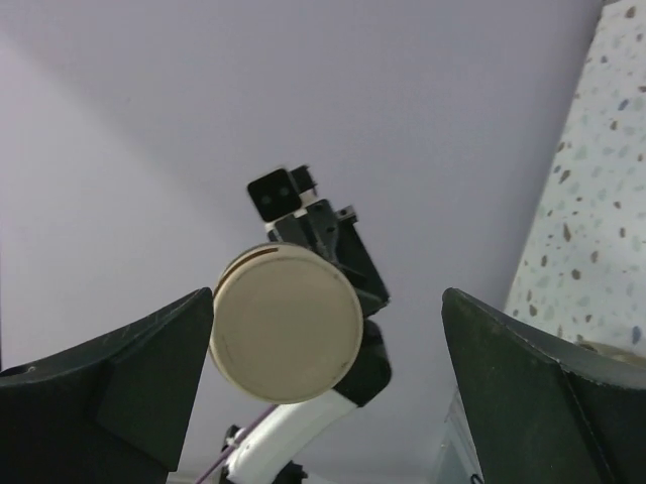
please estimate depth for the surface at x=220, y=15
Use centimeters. That's 59.7 centimeters.
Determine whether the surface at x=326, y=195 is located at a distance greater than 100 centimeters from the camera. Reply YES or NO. NO
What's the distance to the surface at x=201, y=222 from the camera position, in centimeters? The surface at x=201, y=222 sits about 69.2 centimeters away.
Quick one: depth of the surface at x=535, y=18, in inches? It's 24.5 inches away.
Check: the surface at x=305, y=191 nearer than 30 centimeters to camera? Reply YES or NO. NO
